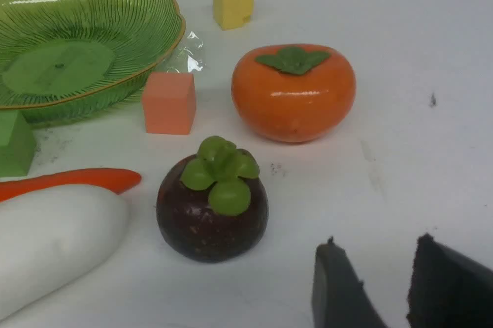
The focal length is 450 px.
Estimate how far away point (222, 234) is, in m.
0.229
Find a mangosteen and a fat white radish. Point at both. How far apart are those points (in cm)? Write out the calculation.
Mangosteen: pixel (211, 205), depth ≈ 22.4 cm
Fat white radish: pixel (3, 255), depth ≈ 21.2 cm
Difference across the image ≈ 10.1 cm
Depth difference = 22.4 − 21.2 = 1.2 cm
Distance = √(difference across the image² + depth difference²) = √(10.1² + 1.2²) = 10.2 cm
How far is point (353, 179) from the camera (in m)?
0.302
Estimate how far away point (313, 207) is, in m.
0.285
